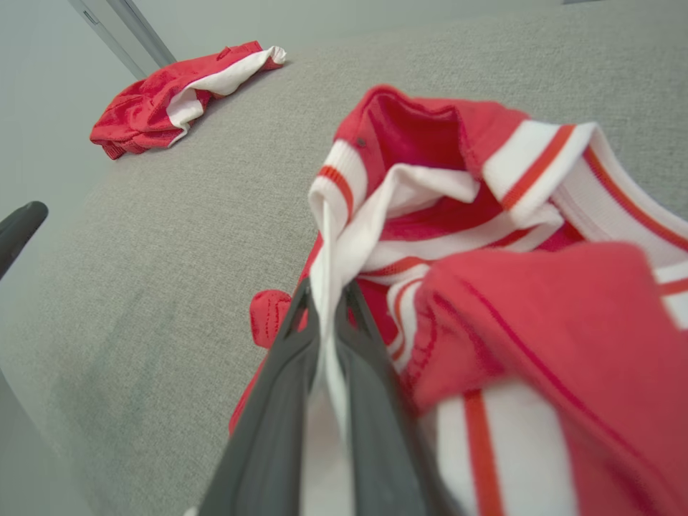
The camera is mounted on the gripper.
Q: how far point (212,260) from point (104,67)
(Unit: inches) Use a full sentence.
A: Between point (212,260) and point (104,67), the distance is 37.1 inches.
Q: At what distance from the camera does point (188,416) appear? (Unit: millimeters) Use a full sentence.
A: Point (188,416) is at a depth of 203 millimeters.
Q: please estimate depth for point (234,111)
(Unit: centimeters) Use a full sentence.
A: From the viewpoint of this photo, point (234,111) is 37.4 centimeters away.
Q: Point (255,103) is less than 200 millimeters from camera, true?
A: no
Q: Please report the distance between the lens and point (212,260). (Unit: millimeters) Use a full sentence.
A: The range from the camera to point (212,260) is 255 millimeters.
